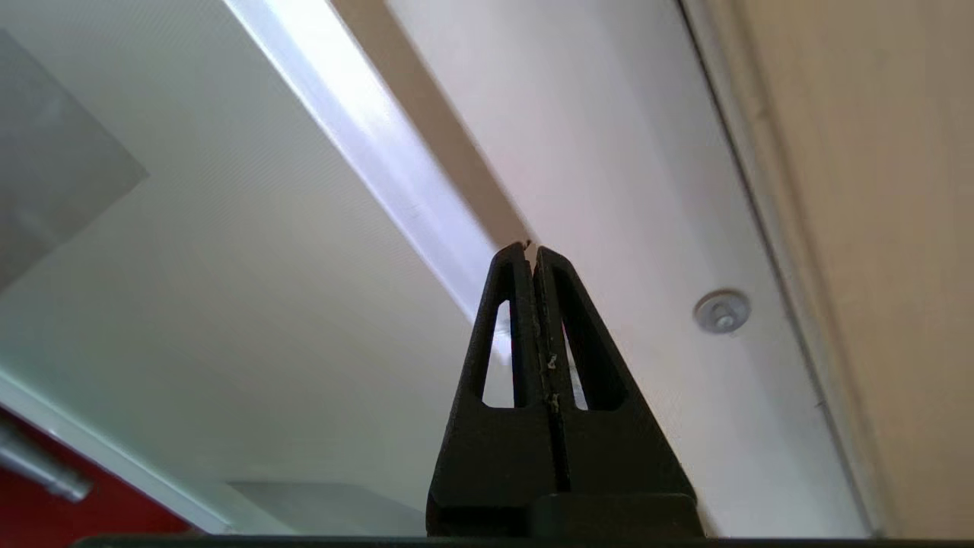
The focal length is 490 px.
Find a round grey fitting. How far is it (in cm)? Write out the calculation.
Location: (721, 311)
Endpoints: (693, 312), (751, 312)
Size in the image = 751 - 693 = 58 px
Physical size ≈ 5.7 cm
Depth = focal length × physical size / size in the image = 490 × 5.7 / 58 = 48.2 cm
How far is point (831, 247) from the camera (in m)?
0.269
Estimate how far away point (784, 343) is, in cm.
51.7
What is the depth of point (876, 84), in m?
0.219
